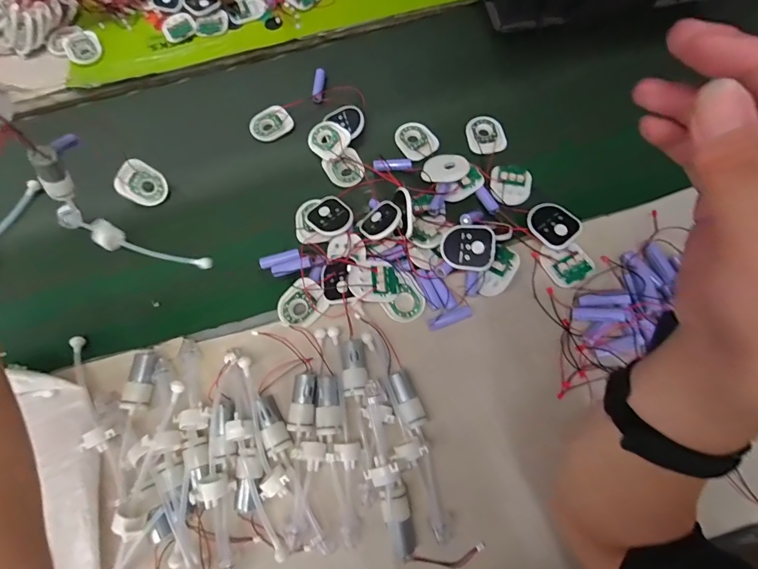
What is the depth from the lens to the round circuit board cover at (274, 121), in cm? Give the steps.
Edges: (251, 135), (289, 113)
Physical size across the line of sight ≈ 6.1 cm
Size in the image = √((289 − 251)² + (135 − 113)²) = 44 px
Focal length ≈ 400 px
Distance from the camera = focal length × physical size / size in the image = 400 × 6.1 / 44 = 55.5 cm
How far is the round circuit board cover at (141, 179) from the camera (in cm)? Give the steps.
Edges: (118, 169), (166, 199)
Physical size across the line of sight ≈ 7.2 cm
Size in the image = √((166 − 118)² + (199 − 169)²) = 57 px
Distance from the camera = focal length × physical size / size in the image = 400 × 7.2 / 57 = 50.5 cm
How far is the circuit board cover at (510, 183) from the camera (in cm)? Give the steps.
Edges: (489, 185), (532, 185)
Physical size across the line of sight ≈ 5.4 cm
Size in the image = 532 − 489 = 43 px
Distance from the camera = focal length × physical size / size in the image = 400 × 5.4 / 43 = 50.2 cm
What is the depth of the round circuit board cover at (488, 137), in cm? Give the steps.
Edges: (465, 134), (505, 134)
Physical size across the line of sight ≈ 5.3 cm
Size in the image = 505 − 465 = 40 px
Distance from the camera = focal length × physical size / size in the image = 400 × 5.3 / 40 = 53.0 cm
